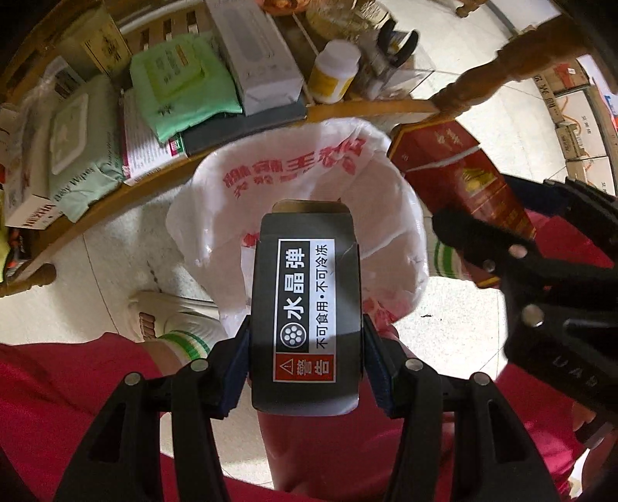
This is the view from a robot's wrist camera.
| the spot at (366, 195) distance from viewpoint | 0.296 m |
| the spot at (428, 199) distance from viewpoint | 0.100 m |
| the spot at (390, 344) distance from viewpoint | 0.089 m |
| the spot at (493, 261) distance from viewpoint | 0.069 m |
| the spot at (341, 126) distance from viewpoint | 0.216 m |
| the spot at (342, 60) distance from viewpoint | 0.179 m |
